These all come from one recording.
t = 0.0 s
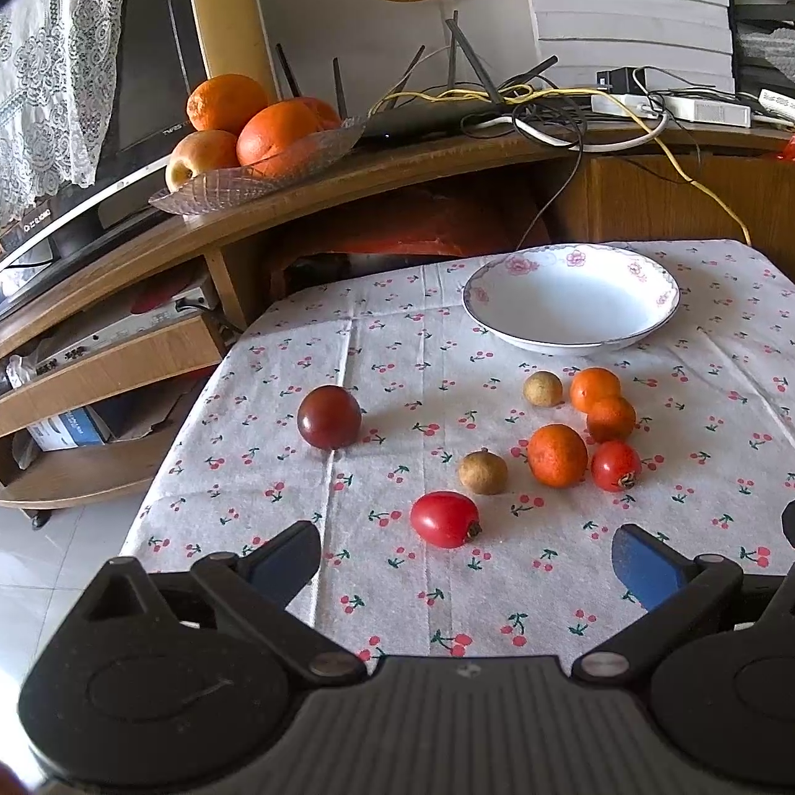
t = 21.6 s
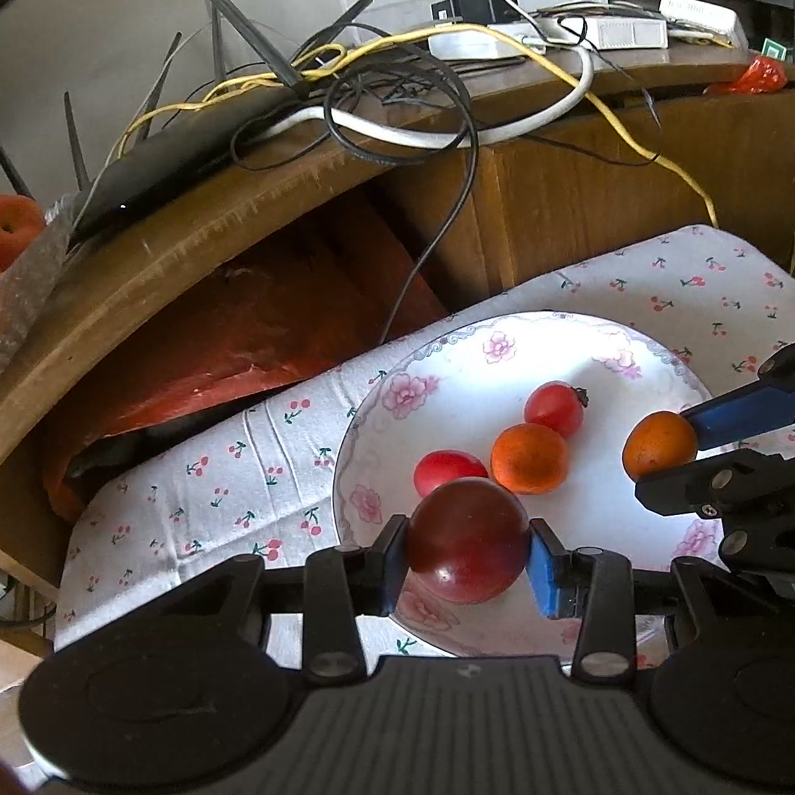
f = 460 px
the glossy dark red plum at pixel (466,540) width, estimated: 4 cm
